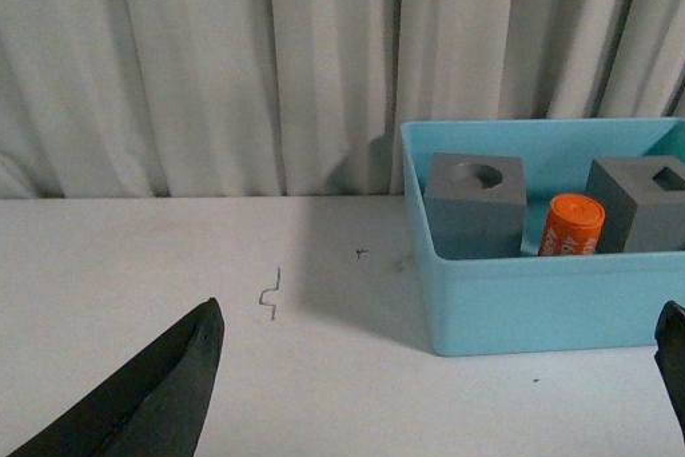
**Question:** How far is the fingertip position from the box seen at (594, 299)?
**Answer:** About 13.2 in.

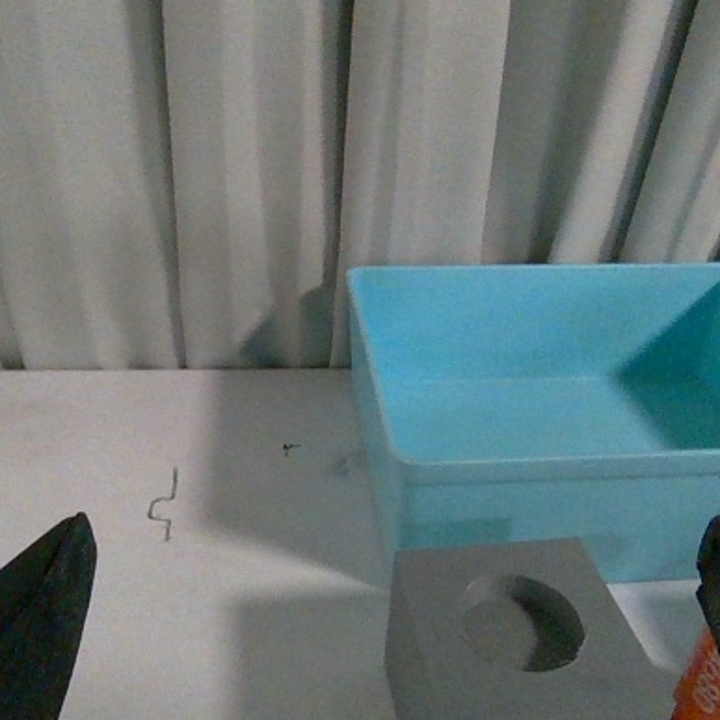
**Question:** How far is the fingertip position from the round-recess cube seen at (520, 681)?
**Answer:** About 8.6 in.

